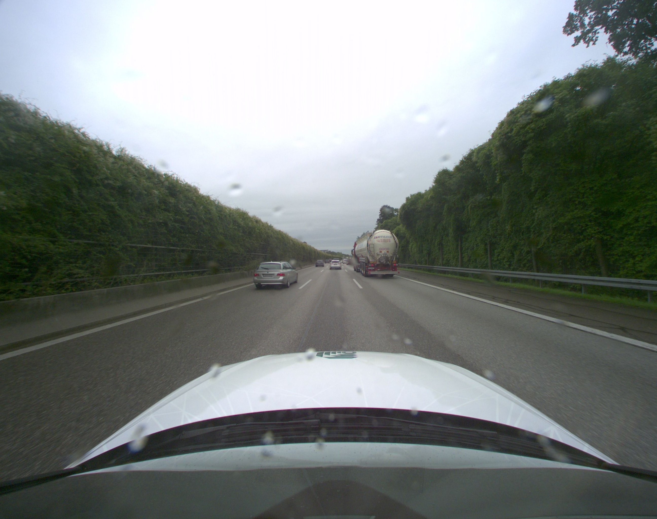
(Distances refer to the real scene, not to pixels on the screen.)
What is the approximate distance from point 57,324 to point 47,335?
0.28 meters

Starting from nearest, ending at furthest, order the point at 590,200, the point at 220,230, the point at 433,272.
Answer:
the point at 590,200 → the point at 220,230 → the point at 433,272

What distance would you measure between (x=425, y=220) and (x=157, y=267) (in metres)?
24.9

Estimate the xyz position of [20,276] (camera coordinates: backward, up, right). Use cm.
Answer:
(-530, -39, -673)

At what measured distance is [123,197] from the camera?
765 centimetres

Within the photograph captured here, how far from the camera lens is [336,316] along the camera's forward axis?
21.5 feet

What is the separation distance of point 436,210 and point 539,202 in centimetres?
1133

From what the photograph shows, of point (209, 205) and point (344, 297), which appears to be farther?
point (209, 205)

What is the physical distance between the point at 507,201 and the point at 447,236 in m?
11.2

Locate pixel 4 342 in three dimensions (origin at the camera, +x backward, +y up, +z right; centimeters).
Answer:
(-437, -148, -583)

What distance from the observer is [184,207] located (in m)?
10.6

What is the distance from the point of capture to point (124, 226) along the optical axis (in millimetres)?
7757

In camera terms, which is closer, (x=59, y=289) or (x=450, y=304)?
(x=59, y=289)

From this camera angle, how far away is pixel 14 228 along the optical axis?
498 cm

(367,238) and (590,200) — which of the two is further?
(367,238)

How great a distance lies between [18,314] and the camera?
15.4 feet

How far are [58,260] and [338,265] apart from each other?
103 ft

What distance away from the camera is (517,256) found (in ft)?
46.8

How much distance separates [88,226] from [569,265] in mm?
19195

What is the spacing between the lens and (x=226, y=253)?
14.3 metres

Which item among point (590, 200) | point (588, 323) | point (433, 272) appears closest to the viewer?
point (588, 323)

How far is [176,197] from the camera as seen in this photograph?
10.2m

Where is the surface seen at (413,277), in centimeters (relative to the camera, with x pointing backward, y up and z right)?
(-1936, -153, 630)
